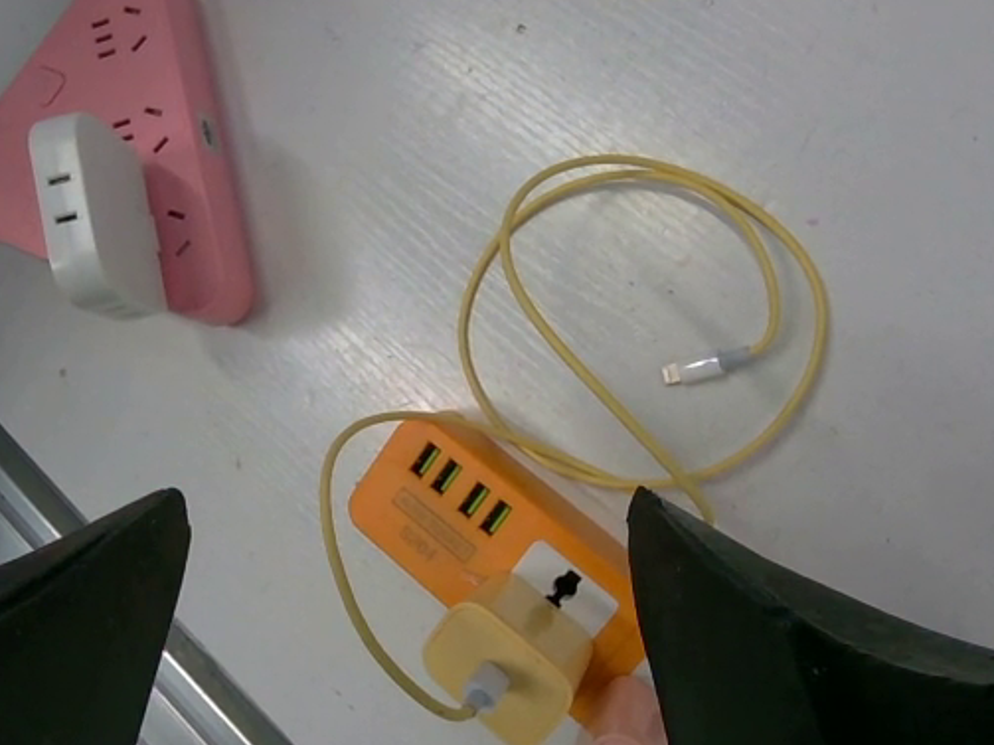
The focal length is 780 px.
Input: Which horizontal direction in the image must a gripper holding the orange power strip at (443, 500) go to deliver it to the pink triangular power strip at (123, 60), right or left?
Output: Left.
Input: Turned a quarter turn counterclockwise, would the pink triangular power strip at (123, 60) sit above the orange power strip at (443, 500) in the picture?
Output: No.
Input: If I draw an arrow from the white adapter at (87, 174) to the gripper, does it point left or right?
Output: Right.
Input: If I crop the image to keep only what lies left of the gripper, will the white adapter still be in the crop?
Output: Yes.
